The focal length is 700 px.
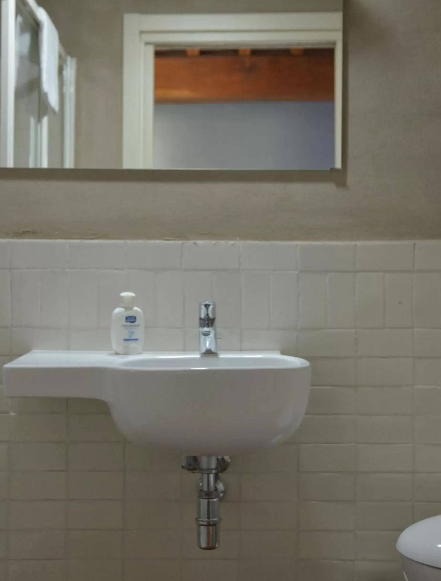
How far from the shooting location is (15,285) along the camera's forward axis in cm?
171

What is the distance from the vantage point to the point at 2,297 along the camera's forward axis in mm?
1706

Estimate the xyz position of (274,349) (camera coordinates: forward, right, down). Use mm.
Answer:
(1710, 131, 145)

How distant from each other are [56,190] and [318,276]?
677 millimetres

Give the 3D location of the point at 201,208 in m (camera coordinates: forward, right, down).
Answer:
(1.73, -0.05, -0.20)

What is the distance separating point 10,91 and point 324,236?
847 mm

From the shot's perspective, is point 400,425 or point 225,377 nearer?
point 225,377

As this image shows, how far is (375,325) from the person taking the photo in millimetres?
1712

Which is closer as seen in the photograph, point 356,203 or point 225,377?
point 225,377

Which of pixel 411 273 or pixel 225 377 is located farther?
pixel 411 273

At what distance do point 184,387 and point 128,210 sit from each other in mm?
564

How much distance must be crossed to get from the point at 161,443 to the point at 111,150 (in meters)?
0.74

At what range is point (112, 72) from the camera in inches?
67.8

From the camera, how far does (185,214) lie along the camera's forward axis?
173cm

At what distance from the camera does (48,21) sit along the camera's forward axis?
1.73 metres

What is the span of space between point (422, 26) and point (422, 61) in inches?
3.4

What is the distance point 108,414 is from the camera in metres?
1.70

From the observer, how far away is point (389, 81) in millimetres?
1739

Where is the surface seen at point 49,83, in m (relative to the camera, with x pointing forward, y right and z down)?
(1.72, -0.42, -0.50)

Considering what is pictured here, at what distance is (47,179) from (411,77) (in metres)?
0.93

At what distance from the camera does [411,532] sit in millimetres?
1400
